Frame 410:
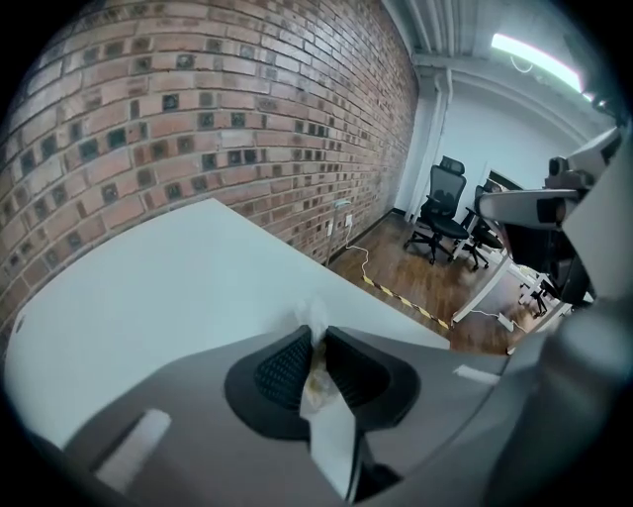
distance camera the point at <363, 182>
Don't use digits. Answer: One thousand one hundred seventy-six millimetres
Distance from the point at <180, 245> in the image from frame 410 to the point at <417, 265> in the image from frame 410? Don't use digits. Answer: One thousand eight hundred seventeen millimetres
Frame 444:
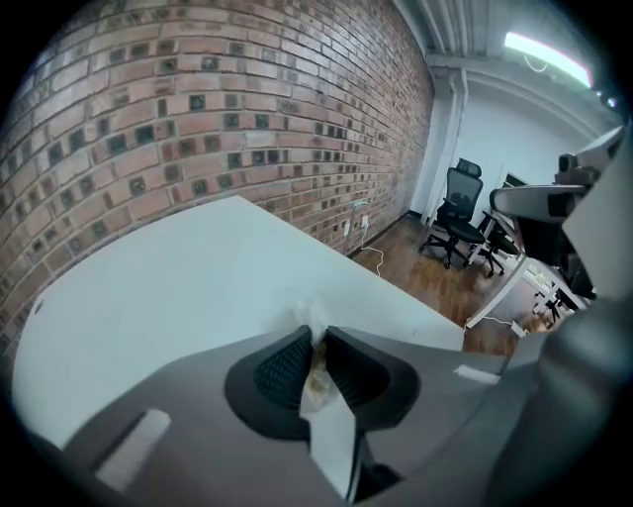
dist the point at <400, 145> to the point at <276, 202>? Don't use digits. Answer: One thousand three hundred fifty-five millimetres
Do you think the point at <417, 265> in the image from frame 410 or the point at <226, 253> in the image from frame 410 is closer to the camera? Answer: The point at <226, 253> in the image from frame 410
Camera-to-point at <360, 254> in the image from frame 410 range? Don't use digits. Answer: One thousand four hundred eighty millimetres
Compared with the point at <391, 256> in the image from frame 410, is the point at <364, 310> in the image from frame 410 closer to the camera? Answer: Yep
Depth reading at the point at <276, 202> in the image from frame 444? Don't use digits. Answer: Five hundred sixty-four millimetres
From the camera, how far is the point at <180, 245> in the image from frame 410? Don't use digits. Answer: Two hundred seven millimetres
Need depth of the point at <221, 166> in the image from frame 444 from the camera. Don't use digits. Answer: Three hundred sixty millimetres
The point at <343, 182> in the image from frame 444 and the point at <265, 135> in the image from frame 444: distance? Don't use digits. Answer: Five hundred twenty millimetres
